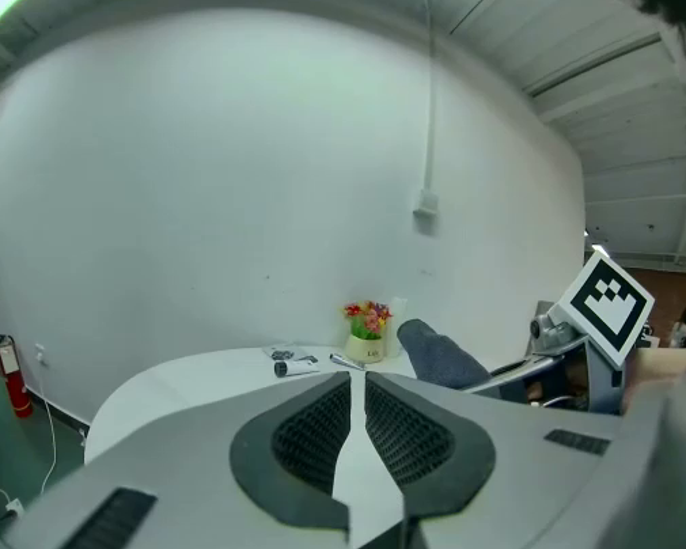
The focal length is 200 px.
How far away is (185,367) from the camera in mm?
415

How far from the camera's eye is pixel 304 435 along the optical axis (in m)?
0.069

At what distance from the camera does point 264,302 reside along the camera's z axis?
65.5cm

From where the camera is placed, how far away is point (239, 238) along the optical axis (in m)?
0.622

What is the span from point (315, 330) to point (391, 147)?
745mm

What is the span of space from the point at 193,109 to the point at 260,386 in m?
0.932

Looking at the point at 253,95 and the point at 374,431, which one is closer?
the point at 374,431

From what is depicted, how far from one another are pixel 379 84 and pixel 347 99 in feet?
0.605

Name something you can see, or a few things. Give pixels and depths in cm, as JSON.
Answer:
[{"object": "tabletop", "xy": [192, 377], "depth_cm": 39.1}, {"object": "cloth", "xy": [443, 356], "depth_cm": 17.4}]

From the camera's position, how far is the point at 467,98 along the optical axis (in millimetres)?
767

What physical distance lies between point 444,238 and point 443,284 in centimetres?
19.5

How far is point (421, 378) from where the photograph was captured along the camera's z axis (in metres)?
0.177

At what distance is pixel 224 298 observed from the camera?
0.625 m

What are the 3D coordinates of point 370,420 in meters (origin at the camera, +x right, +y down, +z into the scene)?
(0.014, 0.079, 0.097)

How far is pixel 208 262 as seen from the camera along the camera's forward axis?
0.606 metres

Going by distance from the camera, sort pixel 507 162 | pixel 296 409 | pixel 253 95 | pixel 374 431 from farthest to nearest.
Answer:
1. pixel 507 162
2. pixel 253 95
3. pixel 374 431
4. pixel 296 409

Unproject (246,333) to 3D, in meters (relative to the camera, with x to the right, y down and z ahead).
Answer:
(-0.325, 0.198, 0.648)

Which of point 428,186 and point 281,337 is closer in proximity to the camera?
point 281,337
